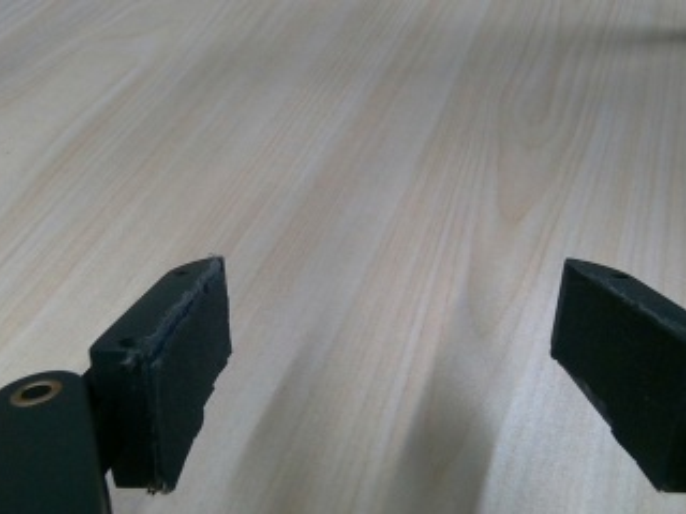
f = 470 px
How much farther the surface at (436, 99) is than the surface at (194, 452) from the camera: 6.9 centimeters.
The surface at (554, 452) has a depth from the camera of 12.1 centimeters.
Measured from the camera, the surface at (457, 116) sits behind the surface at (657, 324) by 11.3 centimeters.
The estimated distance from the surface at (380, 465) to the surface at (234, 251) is 7.7 centimeters.
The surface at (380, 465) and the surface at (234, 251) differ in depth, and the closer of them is the surface at (380, 465).
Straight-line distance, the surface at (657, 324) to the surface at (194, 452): 10.7 centimeters.
